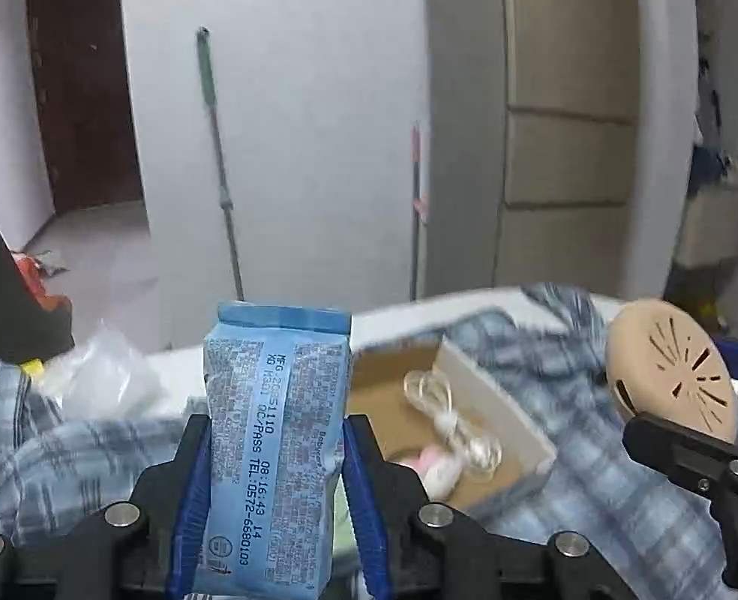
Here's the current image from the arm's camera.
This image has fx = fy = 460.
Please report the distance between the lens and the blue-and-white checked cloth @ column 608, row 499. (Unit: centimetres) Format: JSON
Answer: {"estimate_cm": 33}
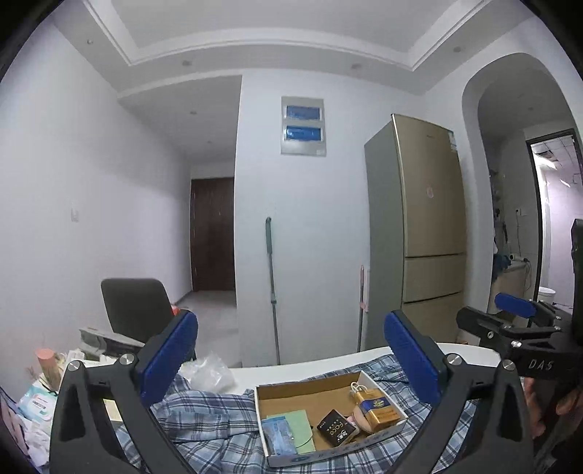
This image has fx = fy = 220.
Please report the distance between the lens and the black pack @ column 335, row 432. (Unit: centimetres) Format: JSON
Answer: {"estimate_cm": 26}
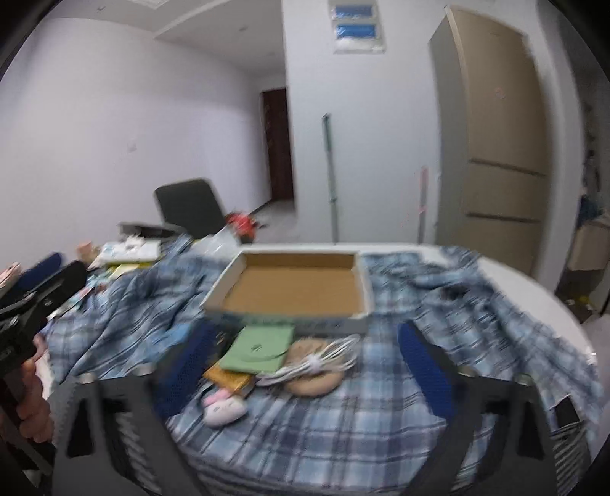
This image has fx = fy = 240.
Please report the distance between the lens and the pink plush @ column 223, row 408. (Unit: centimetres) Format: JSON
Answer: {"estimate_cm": 19}
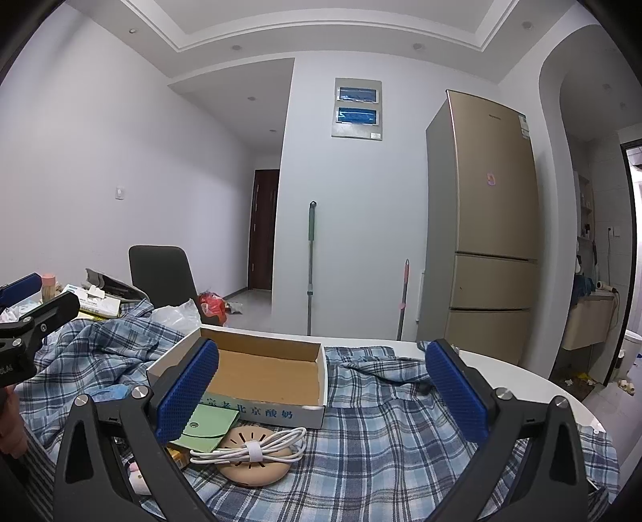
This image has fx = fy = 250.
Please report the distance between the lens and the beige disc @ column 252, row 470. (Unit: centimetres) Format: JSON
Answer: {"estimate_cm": 16}
